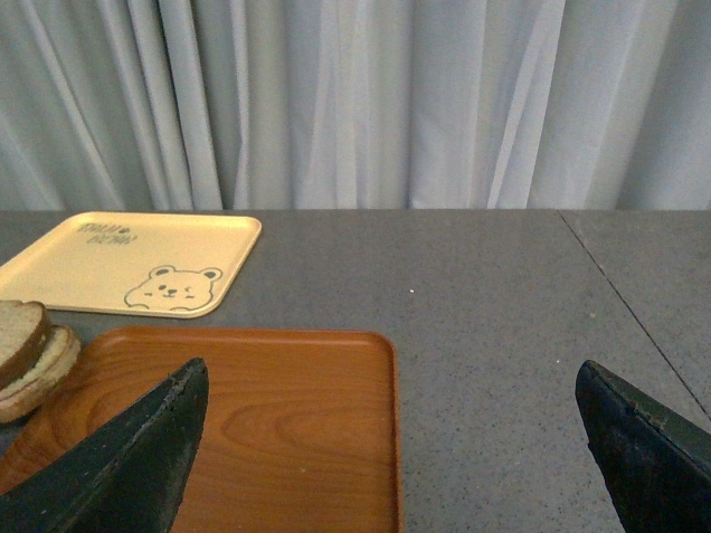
Point <587, 212> vs point <643, 397>: how much deeper into the scene is the first? Report lengths in centimeters. Digits only.
60.8

Would point <35, 101> be farther from the viewpoint than point <284, 365>?
yes

So how far is point <506, 396> from point <284, 365>? Report lengths in centimeters. Digits only.
20.4

Estimate the camera's range to point <144, 94>. Report lengths in centimeters. Digits only.
62.2

What depth does the camera see point <481, 406> at? Report lengths in centimeters. Digits only.
37.8

Find the depth of point <506, 396>. Report lengths in centimeters. Digits only.
38.7

Based on this photo, what's the distance between point <35, 101> and point <643, 397>? Report lengths in centimeters. Digits only.
82.2

